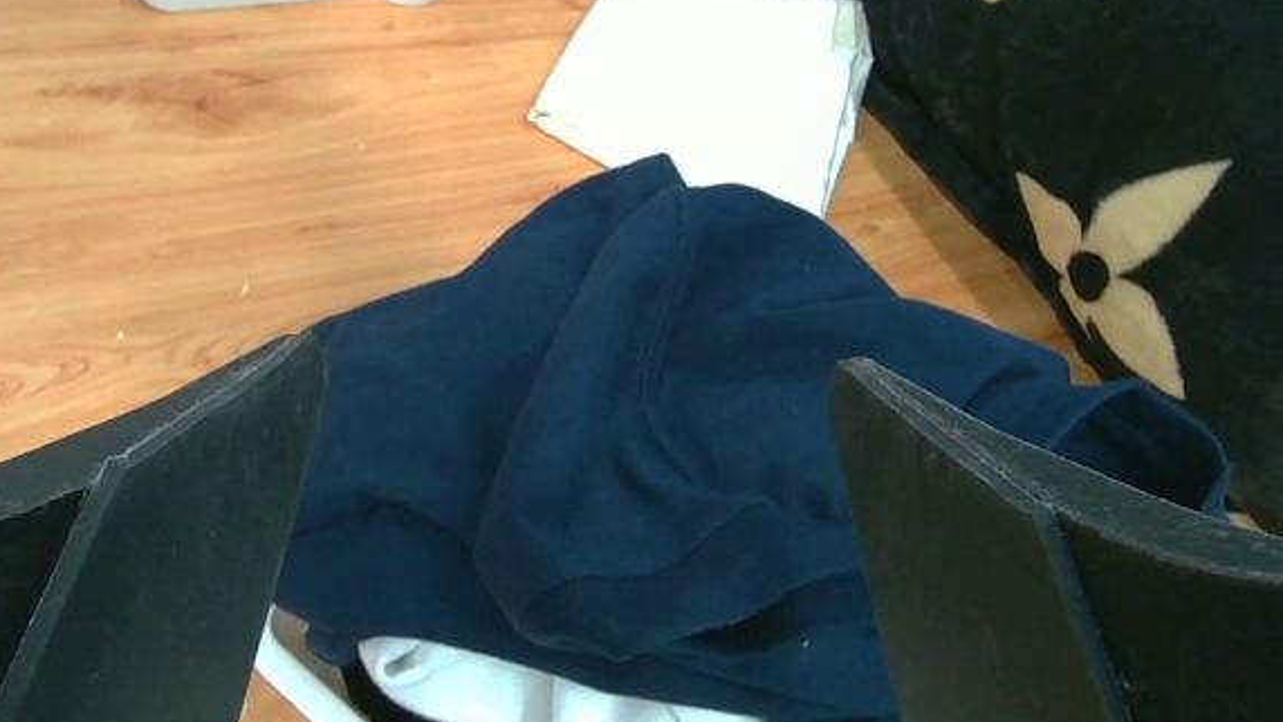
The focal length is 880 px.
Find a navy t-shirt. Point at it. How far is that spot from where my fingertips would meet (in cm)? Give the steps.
Where the fingertips would meet: at (574, 370), depth ~ 14.9 cm
Navy t-shirt: at (577, 478), depth ~ 23.5 cm
Ahead = object depth - fingertip depth = 23.5 - 14.9 = 8.6 cm
Right of the fingertips ~ 0.0 cm
Down from the fingertips ~ 4.0 cm
Distance = sqrt(ahead**2 + right**2 + down**2) = sqrt(8.6**2 + 0.0**2 + 4.0**2) = 9.5 cm
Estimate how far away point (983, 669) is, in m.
0.093
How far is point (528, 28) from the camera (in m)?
0.652
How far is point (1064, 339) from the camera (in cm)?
59.9
